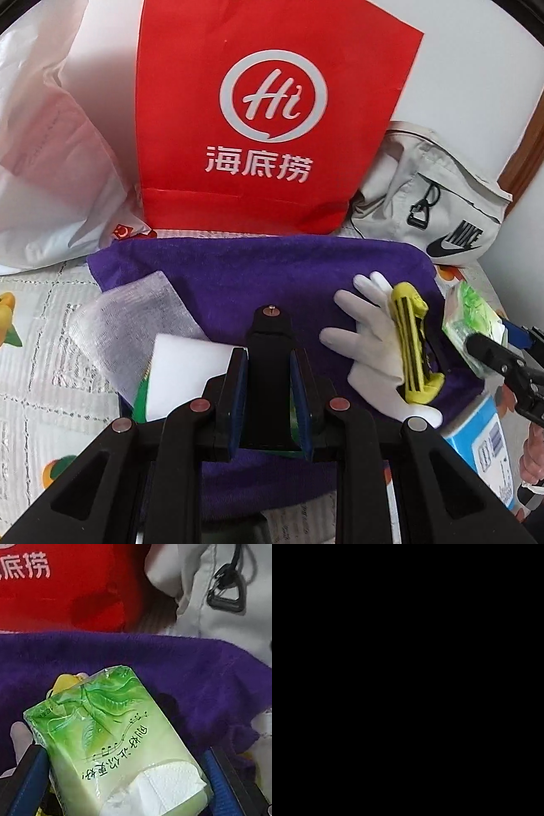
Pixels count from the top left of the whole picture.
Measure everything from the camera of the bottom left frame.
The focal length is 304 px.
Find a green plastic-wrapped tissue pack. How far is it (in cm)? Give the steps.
Pixel: (113, 762)
Endpoints: (55, 790), (179, 737)
Size in the image = sqrt((179 - 55)**2 + (790 - 737)**2) = 135 px
True size ~ 5.1 cm
Distance from the camera = focal length * true size / size in the image = 304 * 5.1 / 135 = 11.5 cm
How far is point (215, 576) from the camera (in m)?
0.231
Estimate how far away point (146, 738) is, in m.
0.114
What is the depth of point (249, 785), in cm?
8.7
